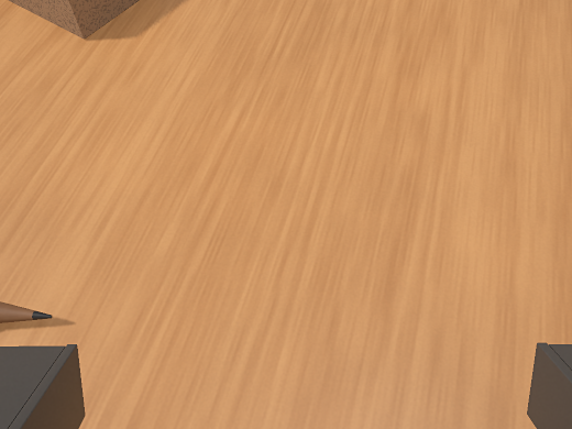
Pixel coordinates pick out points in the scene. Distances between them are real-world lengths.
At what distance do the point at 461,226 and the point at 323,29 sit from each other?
10.1 cm

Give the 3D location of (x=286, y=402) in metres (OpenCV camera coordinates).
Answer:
(0.000, 0.045, 0.134)

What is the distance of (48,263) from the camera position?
0.158 metres

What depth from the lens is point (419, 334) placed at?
143 millimetres

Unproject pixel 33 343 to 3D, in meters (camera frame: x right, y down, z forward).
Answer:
(-0.066, 0.034, 0.144)

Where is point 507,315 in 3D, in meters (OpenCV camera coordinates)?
(0.058, 0.026, 0.145)

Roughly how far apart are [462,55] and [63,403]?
0.594 ft

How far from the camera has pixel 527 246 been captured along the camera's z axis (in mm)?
156

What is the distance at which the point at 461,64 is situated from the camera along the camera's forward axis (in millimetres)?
201

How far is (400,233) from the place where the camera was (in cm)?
16.0

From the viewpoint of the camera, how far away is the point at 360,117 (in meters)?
0.187

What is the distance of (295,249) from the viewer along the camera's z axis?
0.158 meters

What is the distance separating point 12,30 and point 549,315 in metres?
0.221

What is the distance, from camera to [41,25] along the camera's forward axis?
22.3 cm

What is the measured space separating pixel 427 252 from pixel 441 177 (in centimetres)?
2.8

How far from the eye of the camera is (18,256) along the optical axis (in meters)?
0.160

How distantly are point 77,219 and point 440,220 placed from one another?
0.109 metres

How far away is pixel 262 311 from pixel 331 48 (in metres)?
0.111
